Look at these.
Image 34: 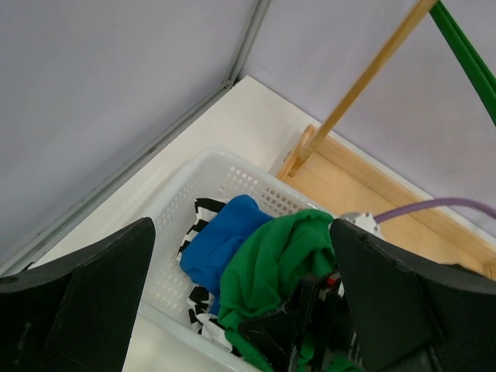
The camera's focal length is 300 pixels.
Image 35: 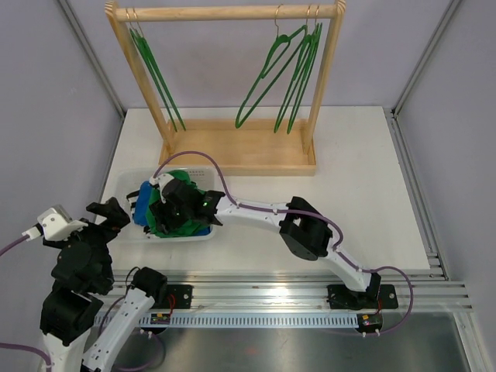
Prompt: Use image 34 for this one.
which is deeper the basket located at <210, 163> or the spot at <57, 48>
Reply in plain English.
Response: That would be the basket located at <210, 163>.

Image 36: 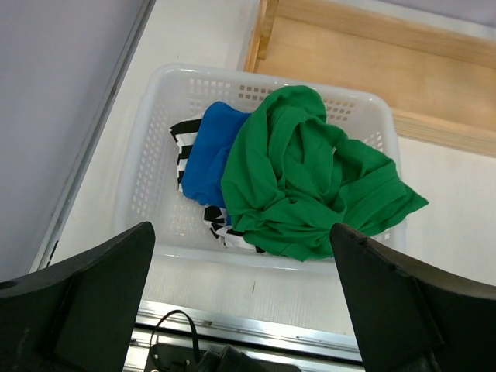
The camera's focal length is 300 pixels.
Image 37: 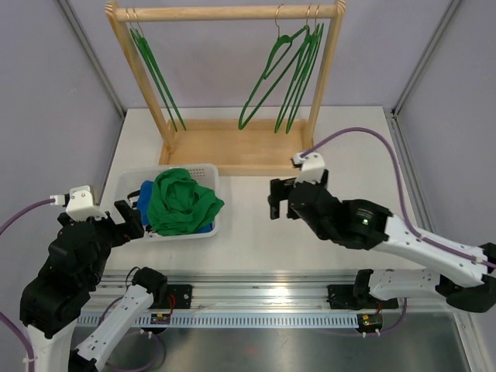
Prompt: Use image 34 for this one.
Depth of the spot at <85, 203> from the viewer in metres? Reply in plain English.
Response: Looks like 0.497 m.

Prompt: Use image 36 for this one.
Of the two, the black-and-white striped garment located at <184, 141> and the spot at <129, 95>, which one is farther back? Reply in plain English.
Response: The spot at <129, 95> is further.

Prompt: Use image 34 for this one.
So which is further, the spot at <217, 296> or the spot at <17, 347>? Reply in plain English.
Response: The spot at <217, 296> is further away.

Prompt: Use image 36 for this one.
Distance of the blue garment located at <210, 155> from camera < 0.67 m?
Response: yes

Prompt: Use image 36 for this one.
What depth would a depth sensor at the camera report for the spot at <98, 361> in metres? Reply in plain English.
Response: Somewhere near 0.090 m.

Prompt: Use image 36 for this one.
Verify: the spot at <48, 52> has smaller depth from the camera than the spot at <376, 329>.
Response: no

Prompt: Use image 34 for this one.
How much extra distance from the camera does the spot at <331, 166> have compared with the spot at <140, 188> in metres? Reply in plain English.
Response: Roughly 0.214 m.

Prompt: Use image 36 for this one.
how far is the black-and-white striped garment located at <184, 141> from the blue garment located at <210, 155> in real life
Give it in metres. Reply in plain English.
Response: Best guess: 0.042 m.

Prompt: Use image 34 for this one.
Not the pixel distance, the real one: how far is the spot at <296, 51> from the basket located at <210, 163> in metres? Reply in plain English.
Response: It comes to 0.420 m.

